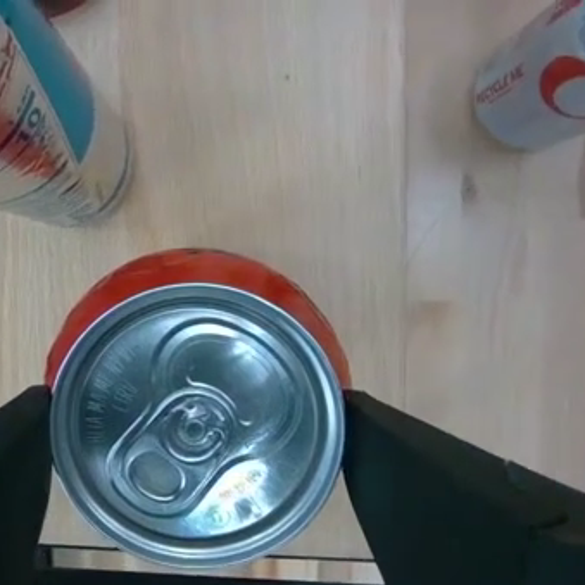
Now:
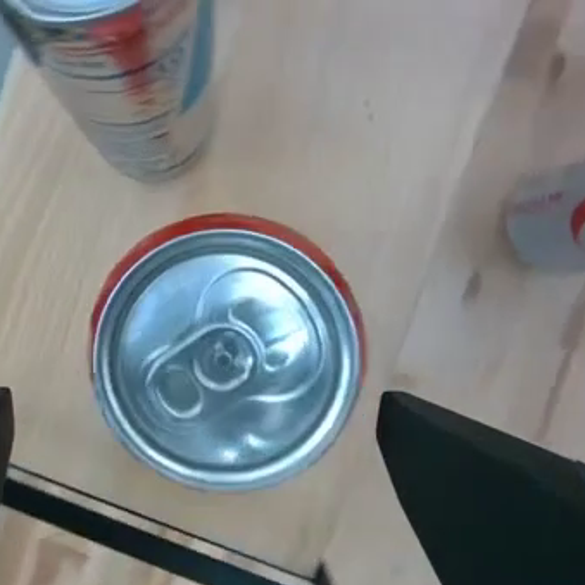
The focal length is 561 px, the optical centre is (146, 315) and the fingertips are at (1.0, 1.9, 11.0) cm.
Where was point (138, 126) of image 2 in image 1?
[43, 189]
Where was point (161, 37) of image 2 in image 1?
[0, 110]
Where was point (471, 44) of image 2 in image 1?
out of view
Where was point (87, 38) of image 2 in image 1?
out of view
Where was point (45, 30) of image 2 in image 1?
out of view
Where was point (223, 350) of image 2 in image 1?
[190, 418]
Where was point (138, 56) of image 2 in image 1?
out of view
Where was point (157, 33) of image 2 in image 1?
[0, 106]
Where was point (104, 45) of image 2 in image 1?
out of view
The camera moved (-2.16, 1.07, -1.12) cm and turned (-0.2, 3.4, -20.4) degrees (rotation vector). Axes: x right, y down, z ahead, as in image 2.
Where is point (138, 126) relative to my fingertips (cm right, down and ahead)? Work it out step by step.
Match in image 1: (43, 189)
Lens distortion: small
Without the rotation = (43, 189) rotated by (0.2, -3.4, 20.4) degrees = (60, 151)
Disparity in x = 60 - 138 = -78 px
Pixels from centre = 60 - 146 = -86 px
Depth = (focal length * move right - pixels from centre * move ahead) / disparity = (561 * (-2.16) - (-86) * (-1.12)) / (-78) = (-1211.76 - 96.32) / (-78) = -1308.08 / (-78) = 16.8 cm
Right of the camera = (x - centre x) * depth / focal length = (138 - 146) * 16.8 / 561 = -0.2 cm
Down from the camera = (y - centre y) * depth / focal length = (126 - 315) * 16.8 / 561 = -5.7 cm
From the fingertips = (right, down, depth) - fingertips = (-0.2, -5.7, 16.8) - (1.0, 1.9, 11.0) = (-1.2, -7.6, 5.8) cm
Between the fingers? no
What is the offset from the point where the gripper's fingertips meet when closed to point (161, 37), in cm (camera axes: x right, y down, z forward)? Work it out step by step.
Match in image 1: (0, 110)
Lens distortion: small
Without the rotation = (0, 110) rotated by (0.2, -3.4, 20.4) degrees = (47, 61)
Disparity in x = 47 - 161 = -114 px
Pixels from centre = 47 - 146 = -99 px
Depth = (focal length * move right - pixels from centre * move ahead) / disparity = (561 * (-2.16) - (-99) * (-1.12)) / (-114) = (-1211.76 - 110.88) / (-114) = -1322.64 / (-114) = 11.6 cm
Right of the camera = (x - centre x) * depth / focal length = (161 - 146) * 11.6 / 561 = 0.3 cm
Down from the camera = (y - centre y) * depth / focal length = (37 - 315) * 11.6 / 561 = -5.7 cm
From the fingertips = (right, down, depth) - fingertips = (0.3, -5.7, 11.6) - (1.0, 1.9, 11.0) = (-0.7, -7.6, 0.6) cm
Between the fingers? no
